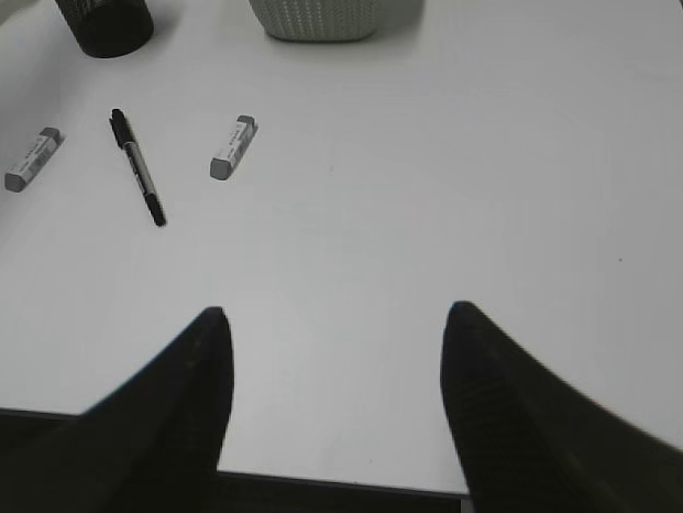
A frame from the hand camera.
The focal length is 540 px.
I'm checking: the pale green basket @ (321, 12) further than 20 centimeters from the camera?
A. Yes
B. No
A
I'm checking: the spot at (61, 384) further than 50 centimeters from the camera?
A. No
B. Yes
A
I'm checking: the spot at (91, 370) further than 20 centimeters from the camera?
A. Yes
B. No
A
I'm checking: the spot at (431, 116) further than 30 centimeters from the camera?
A. No
B. Yes
B
I'm checking: the spot at (8, 157) further than 60 centimeters from the camera?
A. No
B. Yes
A
I'm checking: the spot at (229, 138) further than 100 centimeters from the camera?
A. No
B. Yes
A
